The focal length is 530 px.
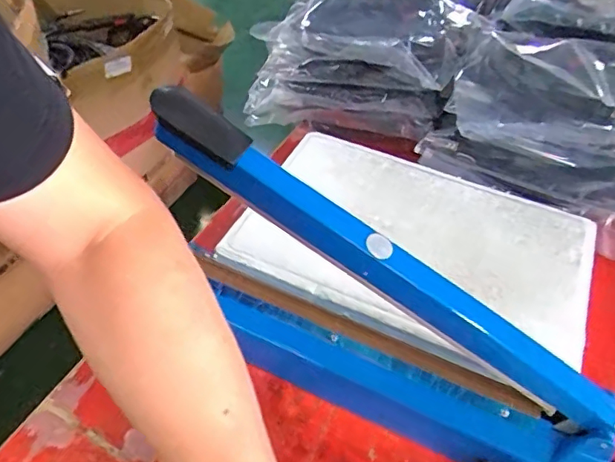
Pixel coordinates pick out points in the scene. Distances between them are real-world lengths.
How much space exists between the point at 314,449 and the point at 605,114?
55.6 centimetres

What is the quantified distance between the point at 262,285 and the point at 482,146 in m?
0.396

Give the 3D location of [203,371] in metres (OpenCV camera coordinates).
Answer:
(-0.062, 0.083, 0.314)

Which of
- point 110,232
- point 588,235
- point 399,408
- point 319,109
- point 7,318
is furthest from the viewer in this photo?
point 7,318

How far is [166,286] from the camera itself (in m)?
0.315

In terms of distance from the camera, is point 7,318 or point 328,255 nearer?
point 328,255

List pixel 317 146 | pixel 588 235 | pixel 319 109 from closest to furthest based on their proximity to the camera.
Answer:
pixel 588 235 < pixel 317 146 < pixel 319 109

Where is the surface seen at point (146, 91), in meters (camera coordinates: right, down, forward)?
(-0.420, -0.364, 1.365)

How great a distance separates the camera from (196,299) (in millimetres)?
319

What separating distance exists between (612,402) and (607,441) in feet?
0.114

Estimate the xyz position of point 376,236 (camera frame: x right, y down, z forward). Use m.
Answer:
(0.058, 0.005, 0.442)

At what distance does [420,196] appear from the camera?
0.715 meters

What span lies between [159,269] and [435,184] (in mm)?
509

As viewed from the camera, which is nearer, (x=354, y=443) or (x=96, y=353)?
(x=96, y=353)

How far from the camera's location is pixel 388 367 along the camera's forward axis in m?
0.521

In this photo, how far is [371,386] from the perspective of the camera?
0.525 meters

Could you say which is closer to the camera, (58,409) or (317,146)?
(58,409)

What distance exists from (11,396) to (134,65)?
84.9cm

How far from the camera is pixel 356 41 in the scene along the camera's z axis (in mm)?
809

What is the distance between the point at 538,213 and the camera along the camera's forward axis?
714mm

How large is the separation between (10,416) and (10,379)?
0.237ft

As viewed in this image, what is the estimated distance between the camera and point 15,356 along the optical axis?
107.5cm

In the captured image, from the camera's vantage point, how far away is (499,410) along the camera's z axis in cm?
49.1
